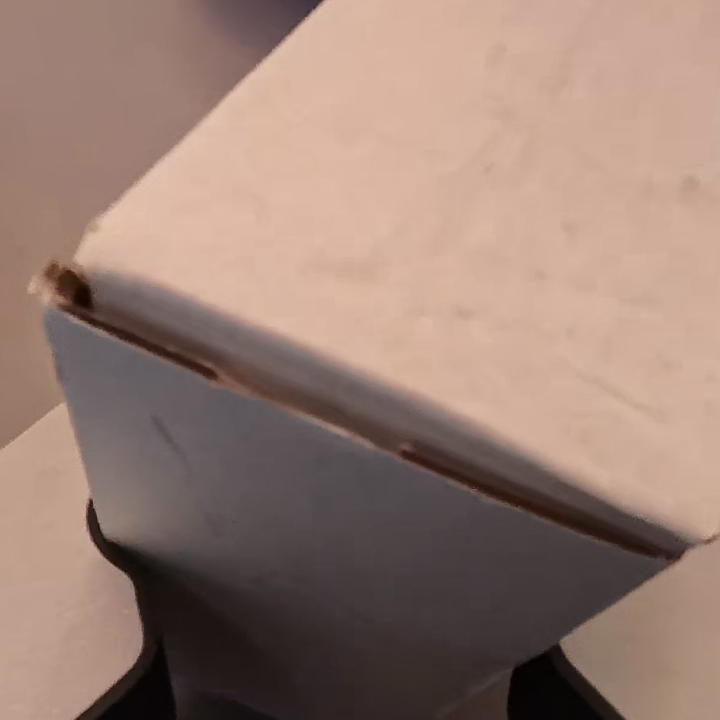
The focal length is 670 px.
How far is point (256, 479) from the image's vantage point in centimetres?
6.0

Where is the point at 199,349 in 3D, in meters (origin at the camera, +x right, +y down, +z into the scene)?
(-0.013, 0.000, 0.052)

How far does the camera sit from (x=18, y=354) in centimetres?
18.1

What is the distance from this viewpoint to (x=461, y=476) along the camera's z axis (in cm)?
5.0

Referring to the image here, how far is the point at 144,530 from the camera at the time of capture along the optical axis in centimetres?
7.7

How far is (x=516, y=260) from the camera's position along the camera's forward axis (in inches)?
2.27

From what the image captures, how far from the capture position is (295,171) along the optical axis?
6.0cm

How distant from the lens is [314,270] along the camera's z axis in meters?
0.053

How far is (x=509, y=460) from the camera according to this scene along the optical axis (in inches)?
1.86

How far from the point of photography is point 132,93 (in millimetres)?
244
